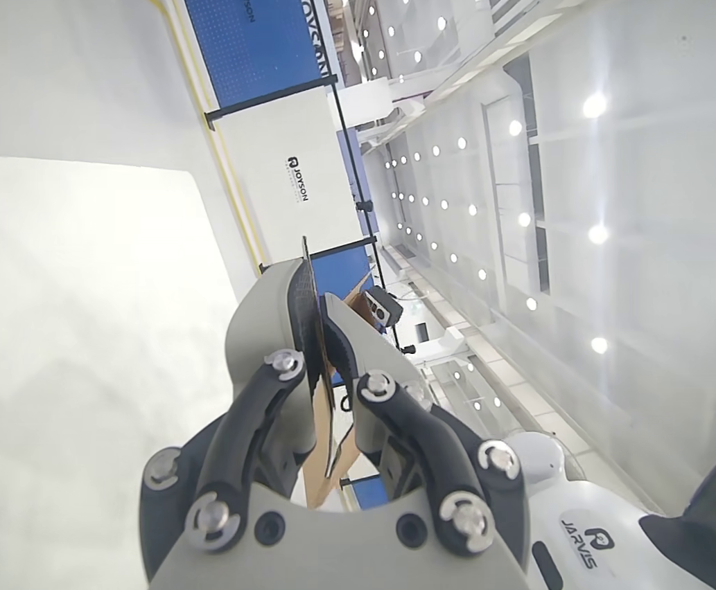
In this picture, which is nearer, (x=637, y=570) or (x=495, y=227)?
(x=637, y=570)

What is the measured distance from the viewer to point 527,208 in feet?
17.47

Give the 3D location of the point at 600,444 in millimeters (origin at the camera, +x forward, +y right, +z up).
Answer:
(4980, 3680, -2270)

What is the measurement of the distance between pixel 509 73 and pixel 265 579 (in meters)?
6.25

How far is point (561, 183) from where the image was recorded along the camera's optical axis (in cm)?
464.3

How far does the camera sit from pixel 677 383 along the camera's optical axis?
379.1 cm

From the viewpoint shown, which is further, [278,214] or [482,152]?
[482,152]

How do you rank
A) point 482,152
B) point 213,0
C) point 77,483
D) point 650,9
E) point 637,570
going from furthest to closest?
point 482,152, point 650,9, point 213,0, point 637,570, point 77,483

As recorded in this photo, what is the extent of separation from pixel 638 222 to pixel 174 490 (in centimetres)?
506.2

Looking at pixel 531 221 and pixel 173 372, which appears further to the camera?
pixel 531 221

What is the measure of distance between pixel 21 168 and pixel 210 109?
303.0cm

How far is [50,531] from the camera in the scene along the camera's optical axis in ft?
0.73

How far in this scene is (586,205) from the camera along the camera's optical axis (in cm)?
438.1

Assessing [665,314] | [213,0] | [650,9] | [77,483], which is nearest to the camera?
[77,483]

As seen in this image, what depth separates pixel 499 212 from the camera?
19.343 ft

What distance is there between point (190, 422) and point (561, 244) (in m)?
5.58

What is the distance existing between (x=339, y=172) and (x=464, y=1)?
141.63 inches

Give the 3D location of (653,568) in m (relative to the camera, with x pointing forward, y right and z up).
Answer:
(0.388, 0.375, -0.345)

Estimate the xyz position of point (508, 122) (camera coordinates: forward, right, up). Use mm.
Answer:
(5128, 2330, 2676)

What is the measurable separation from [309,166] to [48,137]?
2.06 meters

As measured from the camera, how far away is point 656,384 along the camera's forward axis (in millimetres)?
4036

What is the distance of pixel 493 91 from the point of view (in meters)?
5.10

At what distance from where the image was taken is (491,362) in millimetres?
6657
